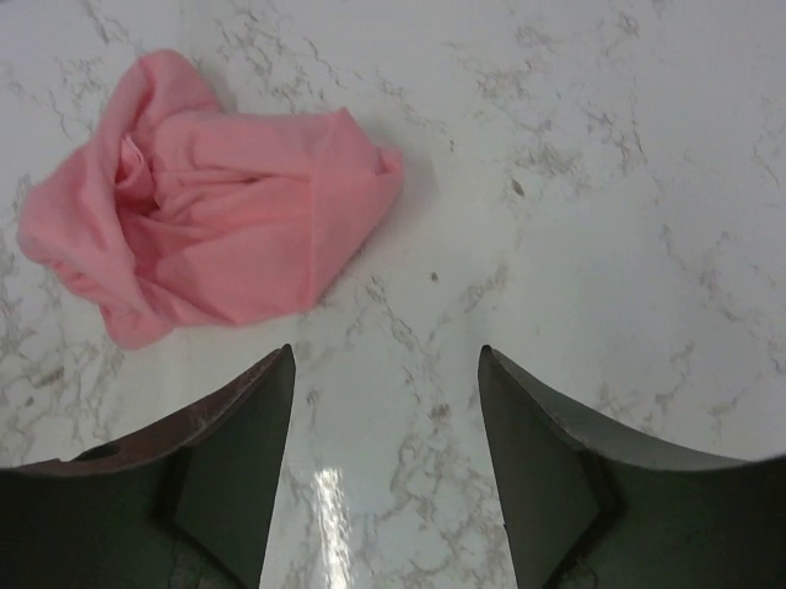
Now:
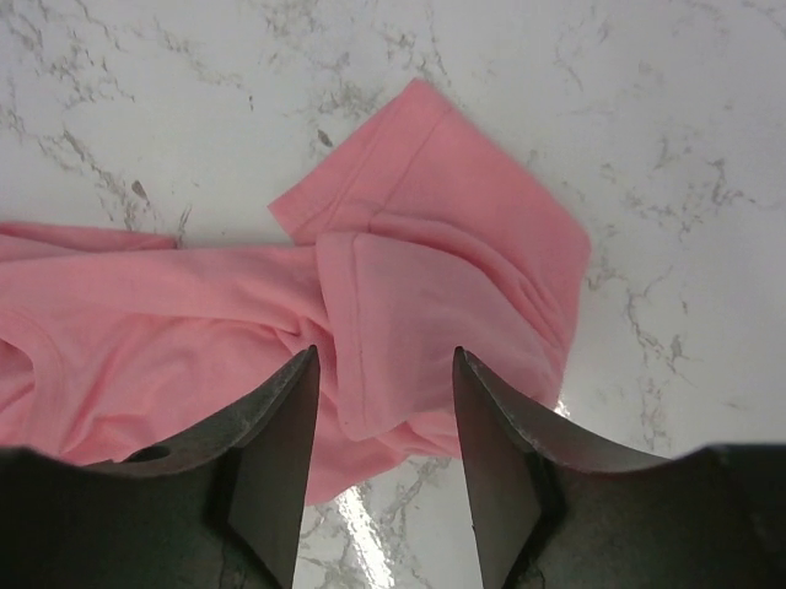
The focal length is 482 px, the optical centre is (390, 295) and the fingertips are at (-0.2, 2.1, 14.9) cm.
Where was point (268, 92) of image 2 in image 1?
[470, 140]
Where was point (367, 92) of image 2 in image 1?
[564, 155]
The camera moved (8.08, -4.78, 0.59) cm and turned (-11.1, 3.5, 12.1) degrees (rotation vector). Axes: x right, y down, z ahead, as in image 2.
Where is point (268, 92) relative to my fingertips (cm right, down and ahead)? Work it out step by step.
Match in image 1: (470, 140)
Lens distortion: small
With the camera's turn undone = (470, 140) rotated by (11.1, -3.5, -12.1) degrees = (399, 19)
Parallax in x = 399 - 268 = 131 px
Pixels from centre = 399 - 390 = 9 px
Depth = (focal length * move right - pixels from centre * move ahead) / parallax = (482 * 8.08 - 9 * 0.59) / 131 = (3894.56 - 5.31) / 131 = 3889.25 / 131 = 29.7 cm
Right of the camera ~ -7.6 cm
Down from the camera ~ -12.6 cm
Offset = (right, down, depth) - fingertips = (-7.6, -12.6, 29.7) - (-0.2, 2.1, 14.9) = (-7.4, -14.7, 14.8) cm
Would closing now pinch that exact spot? no
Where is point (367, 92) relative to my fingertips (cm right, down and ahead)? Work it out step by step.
Match in image 1: (564, 155)
Lens distortion: small
With the camera's turn undone = (564, 155) rotated by (11.1, -3.5, -12.1) degrees = (500, 17)
Parallax in x = 500 - 367 = 133 px
Pixels from centre = 500 - 390 = 110 px
Depth = (focal length * move right - pixels from centre * move ahead) / parallax = (482 * 8.08 - 110 * 0.59) / 133 = (3894.56 - 64.9) / 133 = 3829.66 / 133 = 28.8 cm
Right of the camera = (x - centre x) * depth / focal length = (367 - 390) * 28.8 / 482 = -1.4 cm
Down from the camera = (y - centre y) * depth / focal length = (92 - 295) * 28.8 / 482 = -12.1 cm
Offset = (right, down, depth) - fingertips = (-1.4, -12.1, 28.8) - (-0.2, 2.1, 14.9) = (-1.2, -14.2, 13.9) cm
Would closing now pinch that exact spot? no
